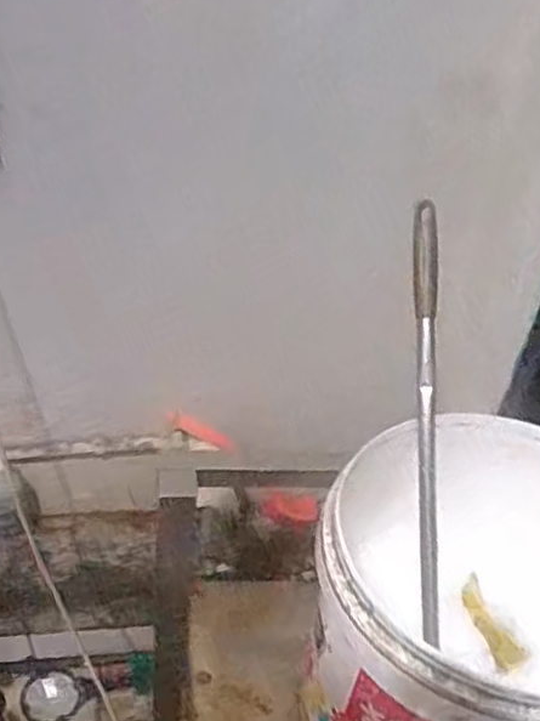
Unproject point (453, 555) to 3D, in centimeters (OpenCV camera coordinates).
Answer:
(19.6, 20.9, 82.6)

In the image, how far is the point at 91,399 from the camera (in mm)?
1217

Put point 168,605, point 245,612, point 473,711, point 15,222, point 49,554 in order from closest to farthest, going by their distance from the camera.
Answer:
point 473,711
point 245,612
point 15,222
point 49,554
point 168,605

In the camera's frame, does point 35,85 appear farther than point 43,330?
No

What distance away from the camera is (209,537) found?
1368mm

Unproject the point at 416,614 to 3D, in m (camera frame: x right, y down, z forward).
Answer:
(0.153, 0.265, 0.795)

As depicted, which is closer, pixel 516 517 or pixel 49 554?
pixel 516 517

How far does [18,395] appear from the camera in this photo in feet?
3.89

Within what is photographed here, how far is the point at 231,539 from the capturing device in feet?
4.54

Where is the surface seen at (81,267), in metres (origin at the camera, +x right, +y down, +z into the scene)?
(-0.273, -0.131, 1.150)

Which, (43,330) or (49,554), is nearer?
(43,330)

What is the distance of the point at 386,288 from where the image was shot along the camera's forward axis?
128.7 centimetres

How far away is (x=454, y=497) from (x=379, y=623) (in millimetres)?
260

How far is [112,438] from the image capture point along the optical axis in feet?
4.05

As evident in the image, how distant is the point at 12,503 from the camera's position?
1.25 metres

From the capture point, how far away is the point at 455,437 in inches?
30.79

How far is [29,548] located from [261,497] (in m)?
0.41

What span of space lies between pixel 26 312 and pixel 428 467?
0.66m

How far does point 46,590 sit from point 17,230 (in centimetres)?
67.4

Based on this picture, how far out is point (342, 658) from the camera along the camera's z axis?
26.12 inches

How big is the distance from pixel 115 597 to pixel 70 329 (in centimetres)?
54.6

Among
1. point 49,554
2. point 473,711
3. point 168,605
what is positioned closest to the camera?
point 473,711

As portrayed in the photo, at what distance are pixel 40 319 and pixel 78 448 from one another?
213 millimetres
